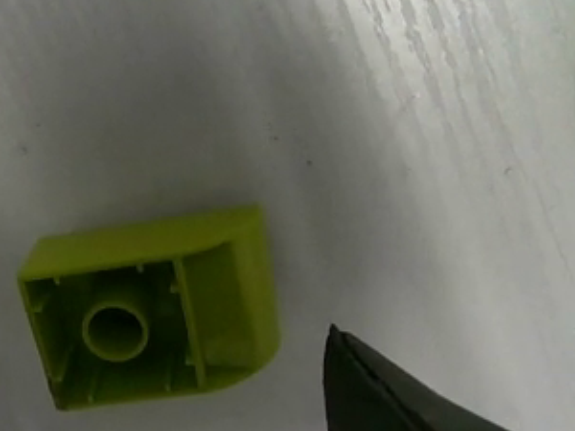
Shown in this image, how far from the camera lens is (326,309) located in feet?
0.555

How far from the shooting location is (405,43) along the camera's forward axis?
150 mm

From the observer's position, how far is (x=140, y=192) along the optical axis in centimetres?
15.6

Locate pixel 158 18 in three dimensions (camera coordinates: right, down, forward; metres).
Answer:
(-0.025, -0.038, 0.144)

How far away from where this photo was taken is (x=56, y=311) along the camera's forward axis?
0.473 ft

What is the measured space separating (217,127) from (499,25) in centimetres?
5.6

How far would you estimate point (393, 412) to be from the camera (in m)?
0.104

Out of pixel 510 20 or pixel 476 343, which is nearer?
pixel 510 20

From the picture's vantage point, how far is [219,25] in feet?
0.478

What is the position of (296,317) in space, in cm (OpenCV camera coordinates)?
(0.2, 2.3, 16.9)

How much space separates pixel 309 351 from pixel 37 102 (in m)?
0.081

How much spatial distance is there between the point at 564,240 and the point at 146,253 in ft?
0.292

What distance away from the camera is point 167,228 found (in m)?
0.149

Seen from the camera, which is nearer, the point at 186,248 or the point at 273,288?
the point at 186,248

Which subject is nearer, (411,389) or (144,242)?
(411,389)

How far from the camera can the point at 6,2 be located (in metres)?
0.141

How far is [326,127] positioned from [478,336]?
0.060 metres

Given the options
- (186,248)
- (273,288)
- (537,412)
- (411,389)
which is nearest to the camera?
(411,389)

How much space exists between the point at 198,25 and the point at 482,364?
99mm

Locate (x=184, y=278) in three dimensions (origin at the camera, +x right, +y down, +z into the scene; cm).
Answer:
(-1.9, 1.2, 13.8)

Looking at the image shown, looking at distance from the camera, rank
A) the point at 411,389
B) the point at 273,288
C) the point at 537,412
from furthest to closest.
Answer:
1. the point at 537,412
2. the point at 273,288
3. the point at 411,389

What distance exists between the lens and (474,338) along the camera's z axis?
174 millimetres

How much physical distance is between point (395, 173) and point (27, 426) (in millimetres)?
106
